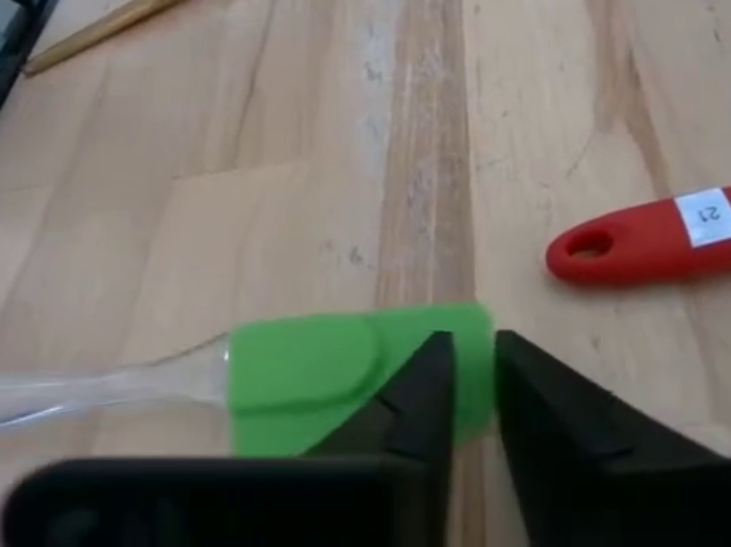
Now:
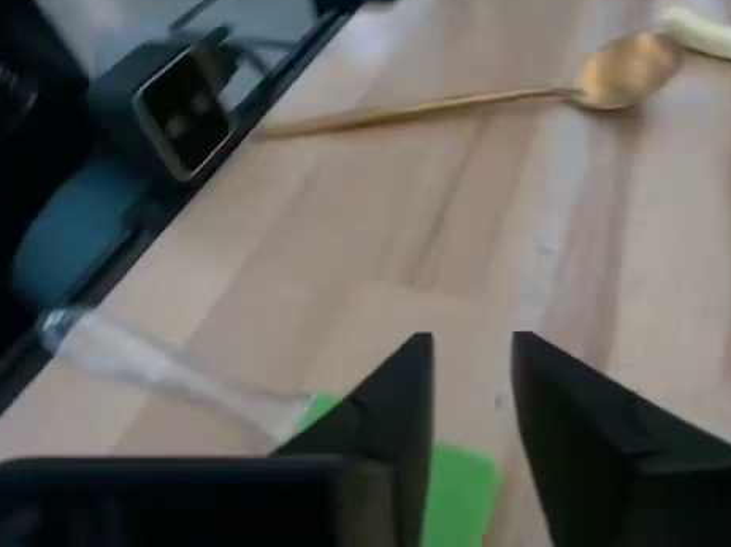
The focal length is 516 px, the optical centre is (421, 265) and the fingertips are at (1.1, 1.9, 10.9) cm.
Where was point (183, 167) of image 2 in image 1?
out of view
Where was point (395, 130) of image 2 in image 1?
[183, 9]
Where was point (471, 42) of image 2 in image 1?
out of view
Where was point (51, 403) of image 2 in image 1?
out of view
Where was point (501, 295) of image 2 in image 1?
[336, 141]
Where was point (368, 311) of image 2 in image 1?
[193, 210]
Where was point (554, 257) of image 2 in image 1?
[386, 79]
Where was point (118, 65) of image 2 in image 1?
out of view
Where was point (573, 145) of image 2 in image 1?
out of view
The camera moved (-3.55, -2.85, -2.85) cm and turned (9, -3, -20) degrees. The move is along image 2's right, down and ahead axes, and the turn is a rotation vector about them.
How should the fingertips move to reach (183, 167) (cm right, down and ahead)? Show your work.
Match in image 1: out of view, so can't triangulate
Estimated depth: about 21.3 cm
Right of the camera = (x - centre x) * depth / focal length = (183 - 421) * 21.3 / 516 = -9.8 cm
Down from the camera = (y - centre y) * depth / focal length = (167 - 265) * 21.3 / 516 = -4.0 cm
Offset = (right, down, depth) - fingertips = (-9.8, -4.0, 21.3) - (1.1, 1.9, 10.9) = (-10.9, -5.9, 10.4) cm
Between the fingers? no
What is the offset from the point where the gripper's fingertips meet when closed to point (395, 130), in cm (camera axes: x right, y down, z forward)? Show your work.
Match in image 1: (183, 9)
Lens distortion: small
Without the rotation = (183, 9) rotated by (-9, 3, 20) degrees = (309, 51)
Shift in x = 309 - 395 = -86 px
Pixels from centre = 309 - 421 = -112 px
Depth = (focal length * move right - pixels from centre * move ahead) / shift = (516 * (-3.55) - (-112) * (-2.85)) / (-86) = (-1831.8 - 319.2) / (-86) = -2151 / (-86) = 25.0 cm
Right of the camera = (x - centre x) * depth / focal length = (395 - 421) * 25.0 / 516 = -1.3 cm
Down from the camera = (y - centre y) * depth / focal length = (130 - 265) * 25.0 / 516 = -6.5 cm
Offset = (right, down, depth) - fingertips = (-1.3, -6.5, 25.0) - (1.1, 1.9, 10.9) = (-2.4, -8.4, 14.1) cm
Between the fingers? no
